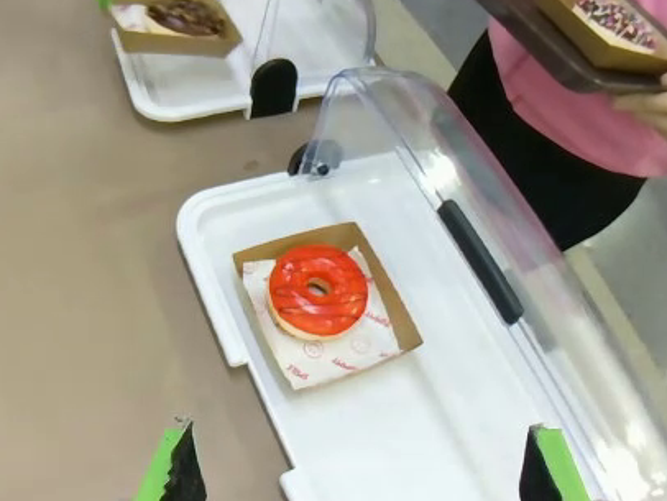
Quick check: is the red-glazed donut at pixel (317, 288) narrow enough for fingers that open to 21 cm? (Y/N) Y
Which is it in the photo: is the white plastic tray at pixel (404, 452) up or down from the red-glazed donut at pixel (317, 288)? Down
